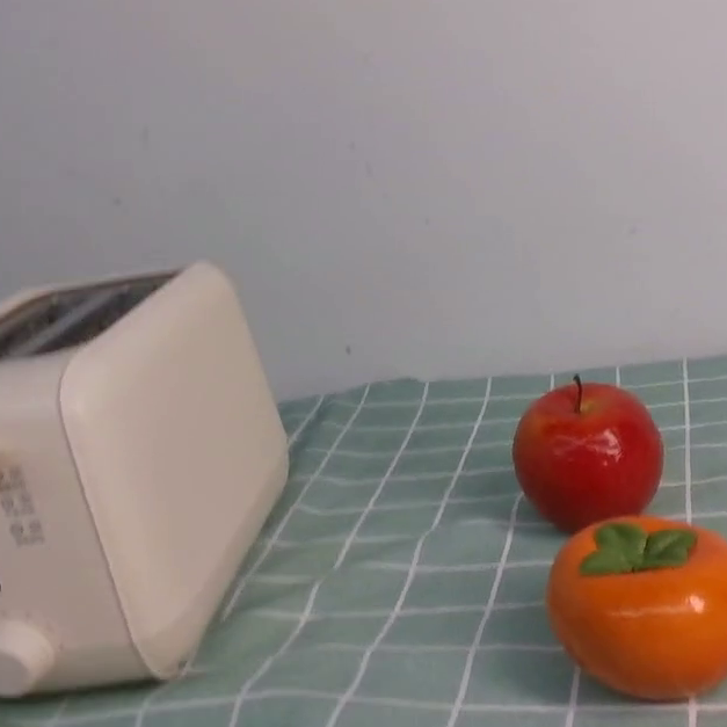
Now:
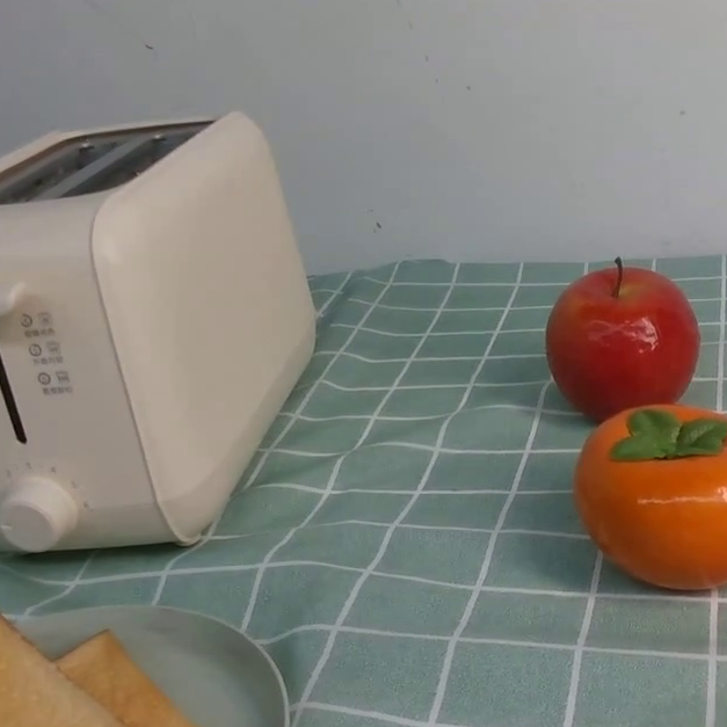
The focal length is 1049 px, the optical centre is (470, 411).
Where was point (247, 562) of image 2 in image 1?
[225, 695]
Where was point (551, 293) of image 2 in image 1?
[518, 408]
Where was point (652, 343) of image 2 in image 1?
[615, 455]
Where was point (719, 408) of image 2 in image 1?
[688, 512]
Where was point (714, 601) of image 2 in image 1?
[692, 709]
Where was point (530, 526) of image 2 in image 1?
[507, 641]
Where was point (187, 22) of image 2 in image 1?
[155, 167]
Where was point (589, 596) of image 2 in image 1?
[568, 710]
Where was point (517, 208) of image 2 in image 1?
[483, 324]
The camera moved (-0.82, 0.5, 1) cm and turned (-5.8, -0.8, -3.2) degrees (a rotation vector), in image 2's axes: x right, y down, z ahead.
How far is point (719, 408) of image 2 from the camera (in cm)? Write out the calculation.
In image 1: (688, 512)
Lens distortion: small
With the camera's turn undone = (688, 512) rotated by (5.8, 0.8, 3.2) degrees = (699, 418)
Shift in x = 699 - 719 = -20 px
Pixels from centre = 699 - 470 = 229 px
Depth = (focal length × move right - pixels from centre × move ahead) / shift = (1049 × (-0.82) - 229 × 1) / (-20) = (-860.18 - 229) / (-20) = -1089.18 / (-20) = 54.5 cm
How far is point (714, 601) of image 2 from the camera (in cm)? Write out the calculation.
In image 1: (692, 709)
Lens distortion: small
With the camera's turn undone = (692, 709) rotated by (5.8, 0.8, 3.2) degrees = (688, 610)
Shift in x = 688 - 714 = -26 px
Pixels from centre = 688 - 470 = 218 px
Depth = (focal length × move right - pixels from centre × move ahead) / shift = (1049 × (-0.82) - 218 × 1) / (-26) = (-860.18 - 218) / (-26) = -1078.18 / (-26) = 41.5 cm
